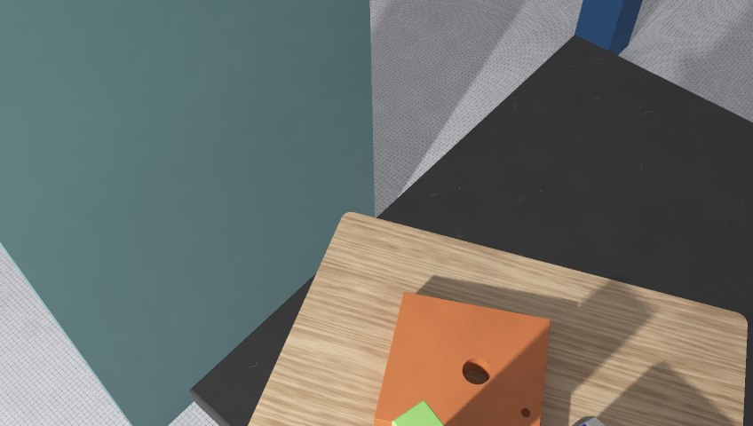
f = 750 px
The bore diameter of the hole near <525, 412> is 0.3 inches.
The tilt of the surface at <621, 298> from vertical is 90 degrees.
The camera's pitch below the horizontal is 53 degrees.
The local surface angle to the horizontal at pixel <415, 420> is 0 degrees.
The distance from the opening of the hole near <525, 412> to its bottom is 0.2 inches.
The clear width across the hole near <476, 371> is 0.9 inches.
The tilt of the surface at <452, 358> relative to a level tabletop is 0 degrees.
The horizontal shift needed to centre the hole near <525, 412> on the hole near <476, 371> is 2.0 inches.
